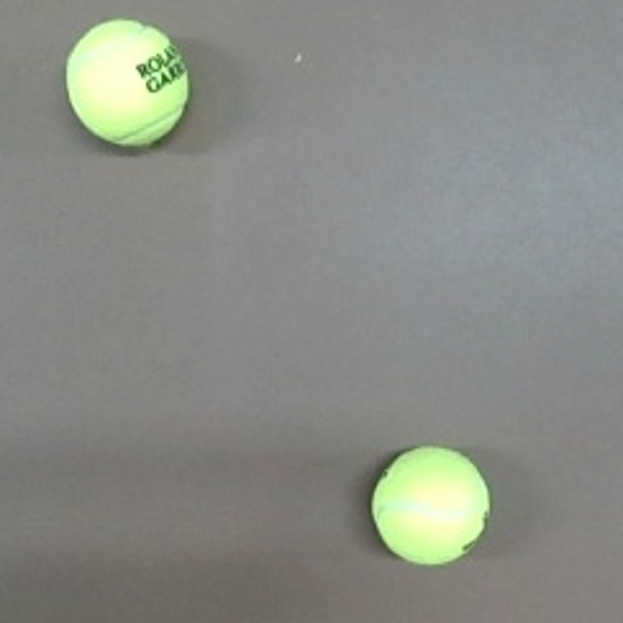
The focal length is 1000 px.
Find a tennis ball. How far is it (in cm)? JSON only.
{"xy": [126, 67], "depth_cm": 53.8}
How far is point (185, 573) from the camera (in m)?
0.628
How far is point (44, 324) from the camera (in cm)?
61.6
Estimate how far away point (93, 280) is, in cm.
61.2
